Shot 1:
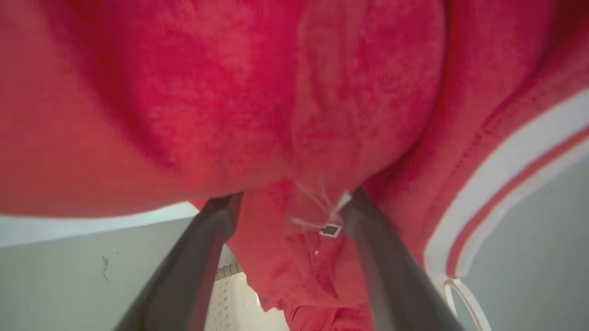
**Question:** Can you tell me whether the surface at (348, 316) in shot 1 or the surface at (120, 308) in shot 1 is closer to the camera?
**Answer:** the surface at (348, 316) in shot 1

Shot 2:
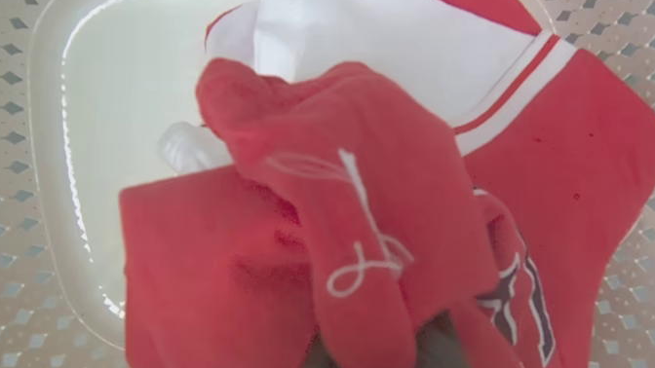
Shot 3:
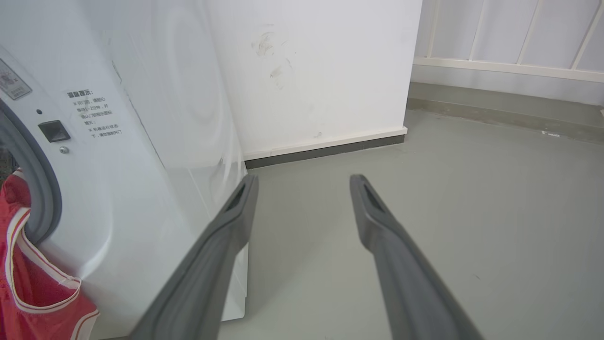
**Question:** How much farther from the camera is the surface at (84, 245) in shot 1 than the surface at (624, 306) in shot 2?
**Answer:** 0.171 m

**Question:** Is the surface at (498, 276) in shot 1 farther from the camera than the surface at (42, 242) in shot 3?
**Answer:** yep

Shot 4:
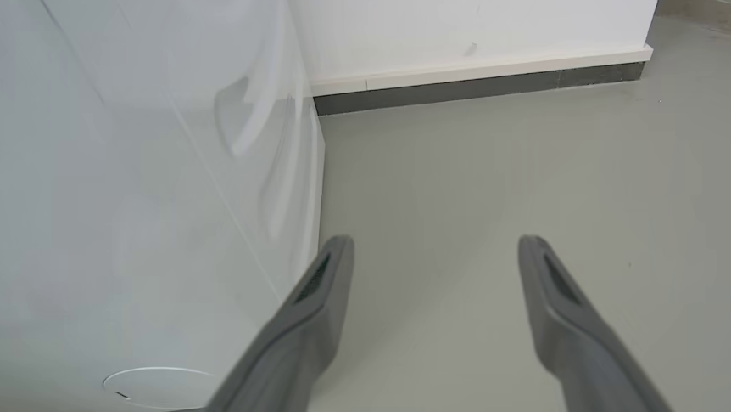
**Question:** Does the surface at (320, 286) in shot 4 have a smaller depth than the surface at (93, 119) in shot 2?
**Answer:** yep

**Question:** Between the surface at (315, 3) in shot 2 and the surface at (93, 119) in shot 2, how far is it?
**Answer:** approximately 0.119 m

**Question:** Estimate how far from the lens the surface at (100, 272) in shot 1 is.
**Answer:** approximately 0.355 m

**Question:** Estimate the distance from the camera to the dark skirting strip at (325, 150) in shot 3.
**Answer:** approximately 0.987 m

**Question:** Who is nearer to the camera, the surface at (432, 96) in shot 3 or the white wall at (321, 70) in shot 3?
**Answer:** the white wall at (321, 70) in shot 3

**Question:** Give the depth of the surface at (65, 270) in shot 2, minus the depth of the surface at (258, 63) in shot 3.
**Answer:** -0.542 m

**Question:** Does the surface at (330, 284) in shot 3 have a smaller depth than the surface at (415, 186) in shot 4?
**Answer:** yep

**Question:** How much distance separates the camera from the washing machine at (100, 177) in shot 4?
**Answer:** approximately 0.241 m

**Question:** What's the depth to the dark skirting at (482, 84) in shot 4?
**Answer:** approximately 0.848 m

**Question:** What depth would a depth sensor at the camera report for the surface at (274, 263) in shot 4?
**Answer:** approximately 0.417 m

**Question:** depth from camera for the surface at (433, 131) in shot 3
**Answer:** approximately 1.078 m

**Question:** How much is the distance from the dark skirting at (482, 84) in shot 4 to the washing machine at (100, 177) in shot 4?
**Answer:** approximately 0.752 m

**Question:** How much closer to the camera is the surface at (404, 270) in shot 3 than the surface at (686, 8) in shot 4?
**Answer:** 0.946 m

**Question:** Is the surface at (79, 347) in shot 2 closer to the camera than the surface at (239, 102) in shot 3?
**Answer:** yep

